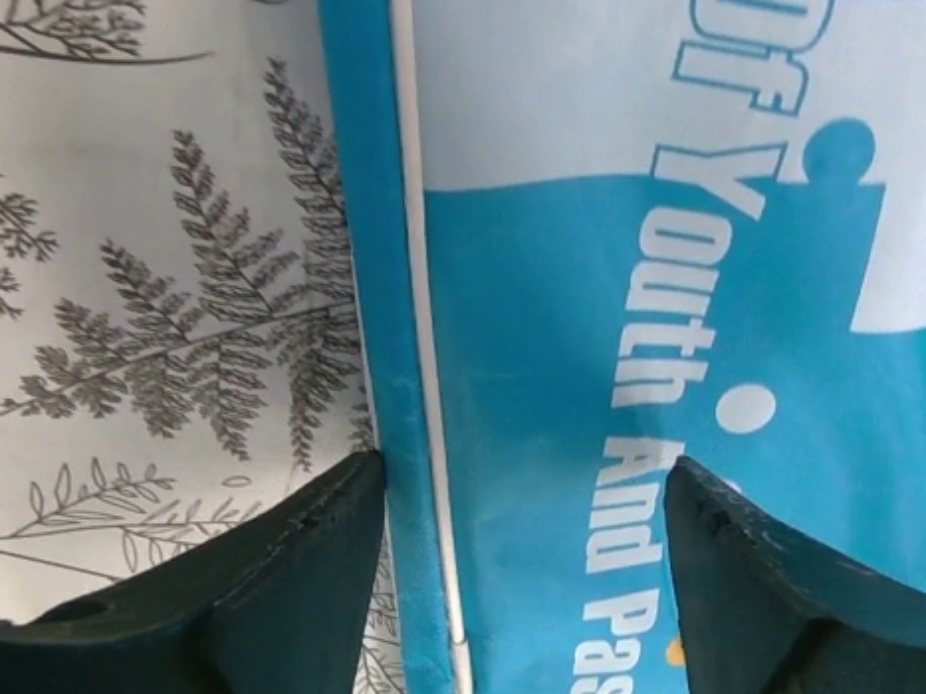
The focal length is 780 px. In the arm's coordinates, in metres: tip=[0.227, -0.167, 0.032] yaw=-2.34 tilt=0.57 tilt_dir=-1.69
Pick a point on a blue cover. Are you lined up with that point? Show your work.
Blue cover: pixel (794, 169)
Where the gripper would land: (520, 470)
Offset right in the picture ≈ 0.043 m
Offset up in the picture ≈ 0.057 m
Picture right, in the arm's axes = (cos(yaw), sin(yaw)) = (cos(-2.34), sin(-2.34)) = (-0.696, -0.718)
Picture up, in the arm's axes = (-sin(yaw), cos(yaw)) = (0.718, -0.696)
Move = offset right × picture right + offset up × picture up = 0.043 × (-0.696, -0.718) + 0.057 × (0.718, -0.696) = (0.011, -0.071) m
New position = tip + move = (0.227, -0.167) + (0.011, -0.071) = (0.238, -0.238) m
Length of the move = √(0.011² + (-0.071)²) = 0.072 m
Lined up (within 0.02 m)? 0.072 ≥ 0.02, so no
